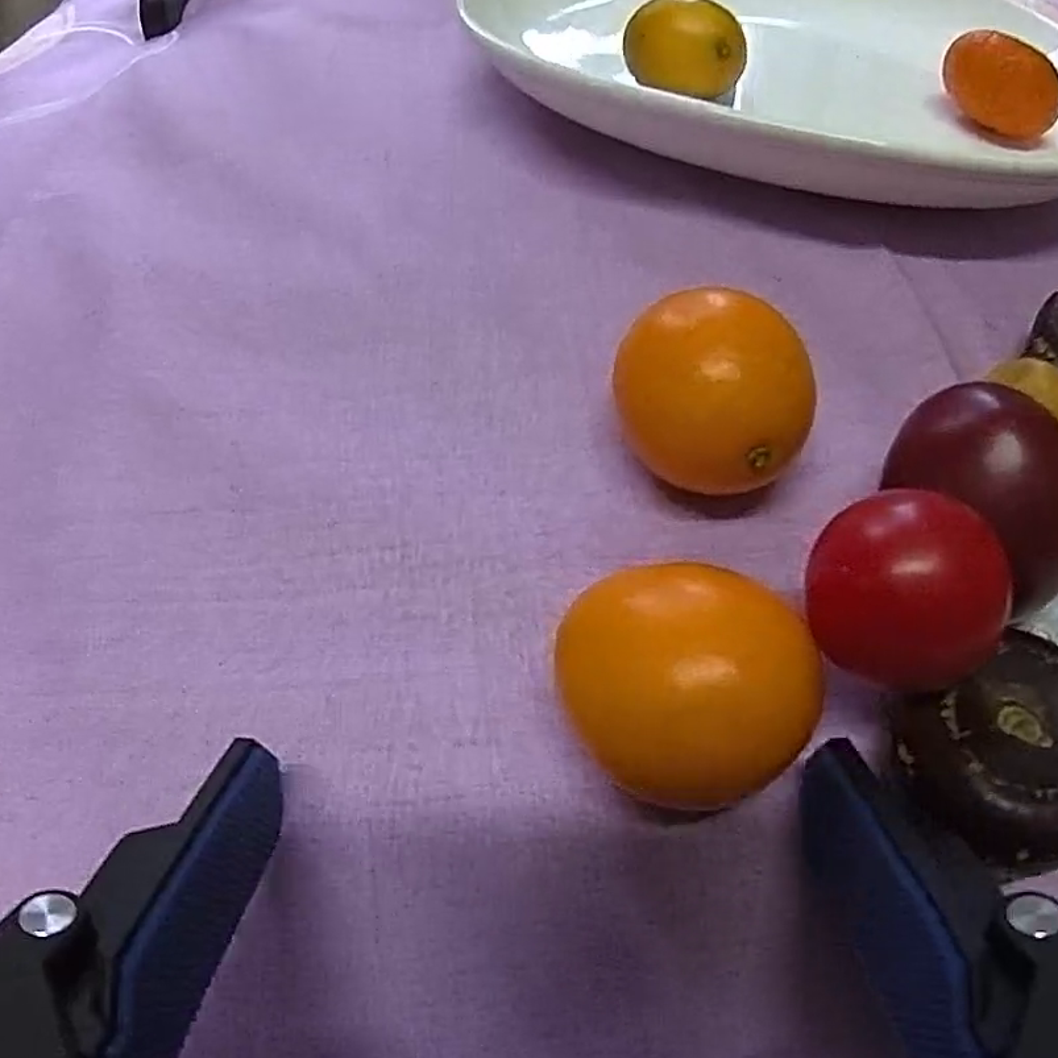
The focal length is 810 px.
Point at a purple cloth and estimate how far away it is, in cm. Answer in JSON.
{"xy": [181, 410], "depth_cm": 16.8}
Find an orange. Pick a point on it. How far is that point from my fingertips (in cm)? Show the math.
Where the fingertips would meet: pixel (537, 756), depth: about 13.1 cm
Orange: pixel (685, 666), depth: about 10.1 cm
Ahead = object depth - fingertip depth = 10.1 - 13.1 = -3.0 cm
Right of the fingertips: about 1.9 cm
Down from the fingertips: about -2.0 cm
Straight-line distance = sqrt(ahead^2 + right^2 + down^2) = sqrt((-3.0)^2 + 1.9^2 + (-2.0)^2) = 4.1 cm
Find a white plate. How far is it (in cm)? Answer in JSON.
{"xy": [839, 107], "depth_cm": 23.3}
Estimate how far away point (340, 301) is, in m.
0.186
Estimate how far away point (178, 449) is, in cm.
16.1
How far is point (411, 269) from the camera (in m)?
0.192
